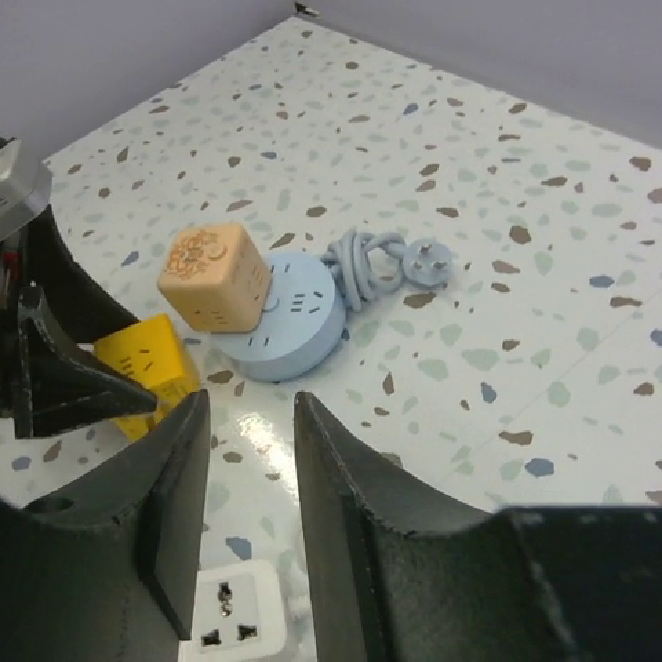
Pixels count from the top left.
Q: Does pushing the gripper 10 cm ahead make its fingertips overshoot the yellow cube at pixel (148, 350)?
Options: No | Yes
A: No
Q: What direction should the gripper shift laterally to get farther from the peach socket cube at pixel (214, 279)?
Options: left | right
A: right
Q: Please indicate whether the yellow cube at pixel (148, 350) is to the right or left of the gripper jaws in the image.
Options: right | left
A: left
